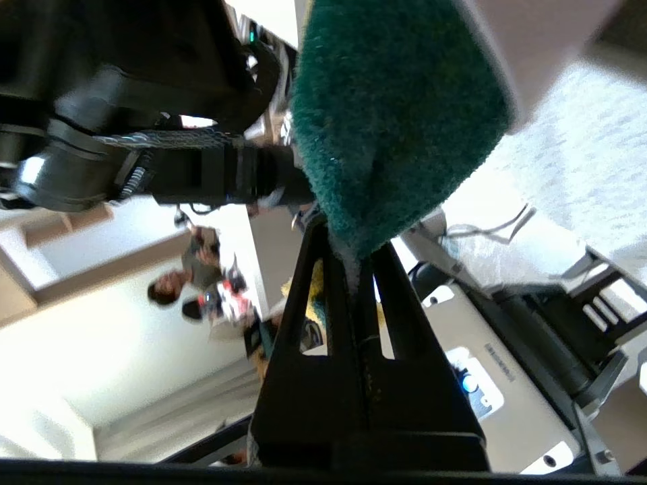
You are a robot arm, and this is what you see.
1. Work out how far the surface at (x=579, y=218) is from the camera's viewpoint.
Approximately 0.264 m.
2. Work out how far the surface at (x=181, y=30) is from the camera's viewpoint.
Approximately 0.144 m.
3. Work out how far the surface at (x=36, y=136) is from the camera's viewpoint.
Approximately 0.177 m.
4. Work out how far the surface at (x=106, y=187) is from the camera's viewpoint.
Approximately 0.213 m.
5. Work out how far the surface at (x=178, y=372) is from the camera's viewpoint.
Approximately 4.504 m.
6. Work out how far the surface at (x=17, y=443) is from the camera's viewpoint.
Approximately 3.303 m.
